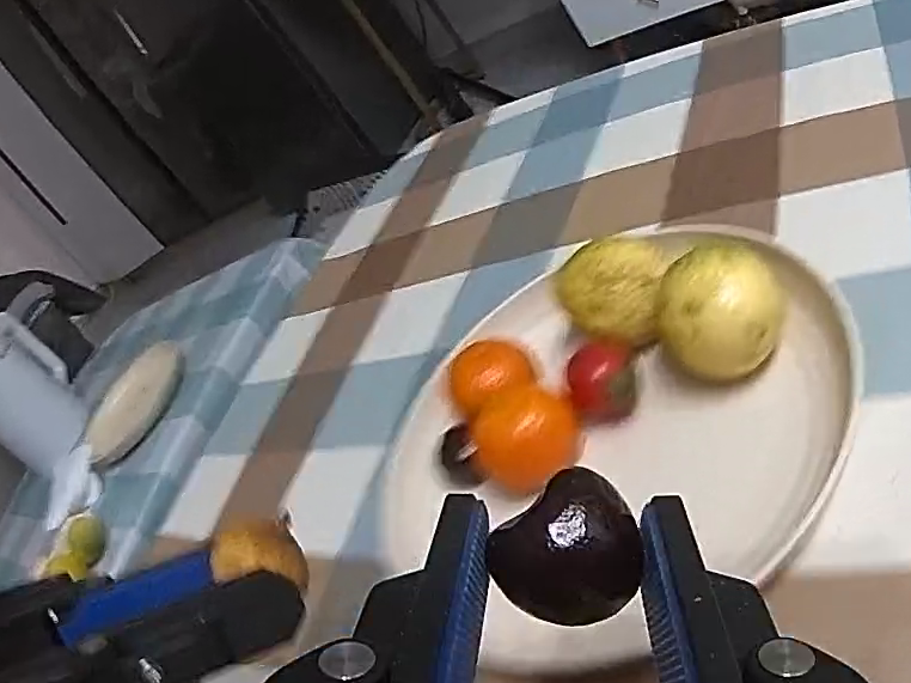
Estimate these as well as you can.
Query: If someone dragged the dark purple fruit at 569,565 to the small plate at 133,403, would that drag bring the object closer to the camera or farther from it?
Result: Farther
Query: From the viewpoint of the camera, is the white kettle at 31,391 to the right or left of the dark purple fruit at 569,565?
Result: Left
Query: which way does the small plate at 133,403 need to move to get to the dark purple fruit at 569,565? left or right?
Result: Right
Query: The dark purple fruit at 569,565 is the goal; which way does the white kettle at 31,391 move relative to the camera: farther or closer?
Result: Closer
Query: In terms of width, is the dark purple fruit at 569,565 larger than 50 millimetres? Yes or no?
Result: No
